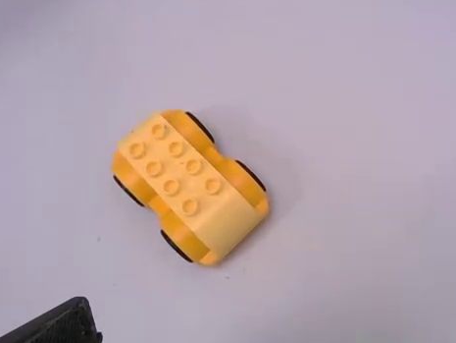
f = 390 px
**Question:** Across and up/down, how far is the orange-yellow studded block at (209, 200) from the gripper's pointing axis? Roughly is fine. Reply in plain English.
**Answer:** Move 4 cm to the left and 3 cm down.

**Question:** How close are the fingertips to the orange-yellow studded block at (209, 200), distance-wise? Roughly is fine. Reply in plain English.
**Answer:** The gap is 12 cm.

